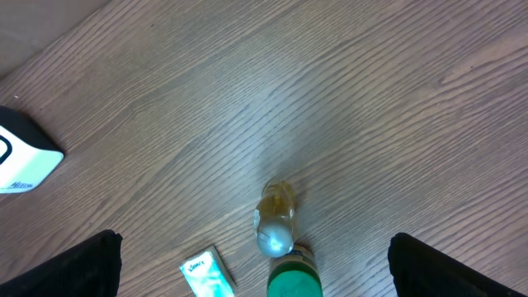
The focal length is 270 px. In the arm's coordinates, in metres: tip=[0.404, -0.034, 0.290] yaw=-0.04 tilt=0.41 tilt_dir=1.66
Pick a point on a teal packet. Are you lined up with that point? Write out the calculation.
Teal packet: at (204, 271)
Where the gripper would land: (274, 167)
Error right in the picture ~ -0.098 m
Error up in the picture ~ -0.146 m
Picture right, in the arm's axes = (cos(yaw), sin(yaw)) = (cos(-0.04), sin(-0.04)) = (0.999, -0.040)
Picture up, in the arm's axes = (-sin(yaw), cos(yaw)) = (0.040, 0.999)
Move = error right * picture right + error up * picture up = -0.098 * (0.999, -0.040) + (-0.146) * (0.040, 0.999) = (-0.104, -0.142) m
New position = tip + move = (0.404, -0.034) + (-0.104, -0.142) = (0.300, -0.176) m
Length of the move = sqrt((-0.104)**2 + (-0.142)**2) = 0.176 m
Lined up (within 0.02 m)? 0.176 >= 0.02, so no
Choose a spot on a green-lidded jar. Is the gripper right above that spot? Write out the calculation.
Green-lidded jar: at (294, 281)
Where the gripper would land: (274, 167)
Error right in the picture ~ 0.024 m
Error up in the picture ~ -0.124 m
Picture right, in the arm's axes = (cos(yaw), sin(yaw)) = (cos(-0.04), sin(-0.04)) = (0.999, -0.040)
Picture up, in the arm's axes = (-sin(yaw), cos(yaw)) = (0.040, 0.999)
Move = error right * picture right + error up * picture up = 0.024 * (0.999, -0.040) + (-0.124) * (0.040, 0.999) = (0.019, -0.125) m
New position = tip + move = (0.404, -0.034) + (0.019, -0.125) = (0.423, -0.159) m
Length of the move = sqrt(0.019**2 + (-0.125)**2) = 0.126 m
Lined up (within 0.02 m)? 0.126 >= 0.02, so no
